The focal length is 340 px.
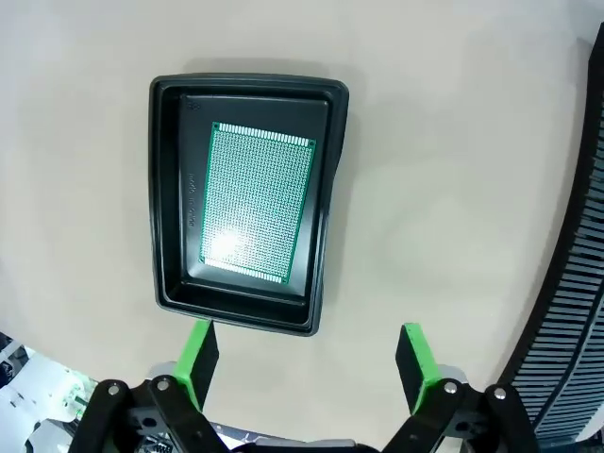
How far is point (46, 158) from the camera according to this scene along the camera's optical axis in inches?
10.83

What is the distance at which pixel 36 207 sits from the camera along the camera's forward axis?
29.9 cm

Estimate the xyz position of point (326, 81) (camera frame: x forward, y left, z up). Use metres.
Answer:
(0.194, -0.015, 0.095)

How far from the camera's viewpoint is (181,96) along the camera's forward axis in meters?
0.233

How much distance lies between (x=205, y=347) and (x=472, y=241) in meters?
0.213

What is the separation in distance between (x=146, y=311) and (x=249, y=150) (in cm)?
20.1

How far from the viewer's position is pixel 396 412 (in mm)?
318

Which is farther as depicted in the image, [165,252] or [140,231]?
[140,231]

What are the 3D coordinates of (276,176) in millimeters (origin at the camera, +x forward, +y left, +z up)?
(249, 18, 44)

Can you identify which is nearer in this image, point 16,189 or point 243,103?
point 243,103

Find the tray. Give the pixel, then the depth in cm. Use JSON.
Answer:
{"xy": [250, 299], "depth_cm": 28.4}

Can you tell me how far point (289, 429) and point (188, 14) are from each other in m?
0.429

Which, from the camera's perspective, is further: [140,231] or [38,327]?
[38,327]

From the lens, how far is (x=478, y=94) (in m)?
0.205

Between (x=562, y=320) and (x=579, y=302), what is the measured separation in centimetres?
2.4

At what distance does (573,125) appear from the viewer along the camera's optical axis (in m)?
0.195

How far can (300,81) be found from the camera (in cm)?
19.7

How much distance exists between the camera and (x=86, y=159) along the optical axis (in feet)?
0.883
